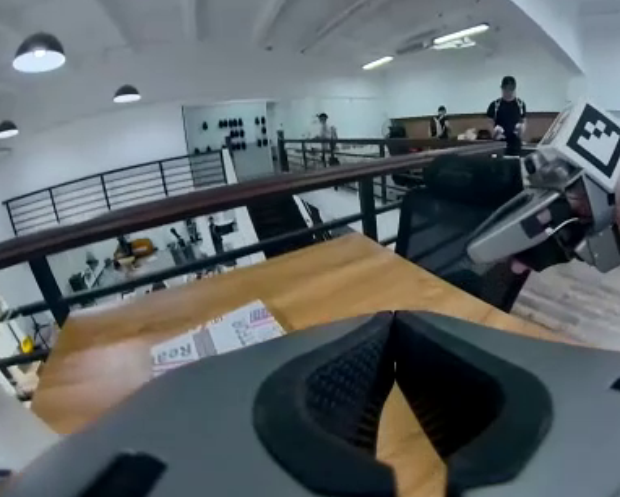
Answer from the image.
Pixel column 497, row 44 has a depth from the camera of 292cm.
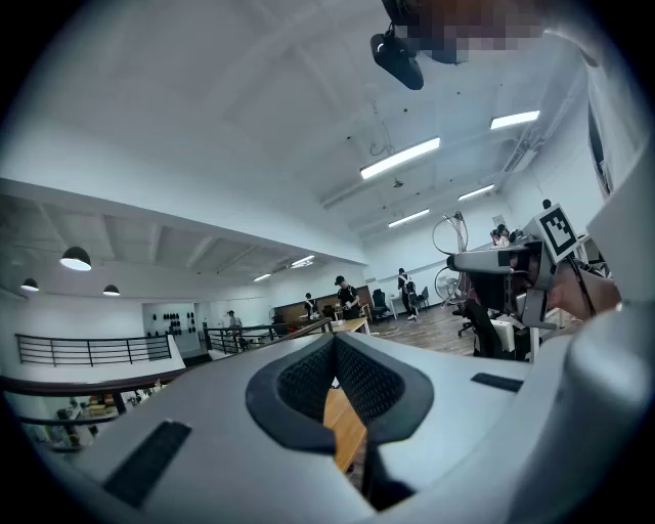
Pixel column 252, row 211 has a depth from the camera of 173cm.
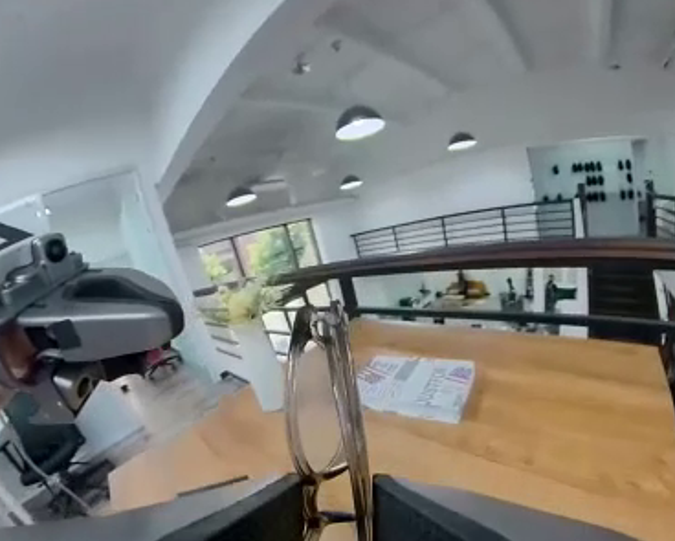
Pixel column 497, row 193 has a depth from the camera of 578cm.
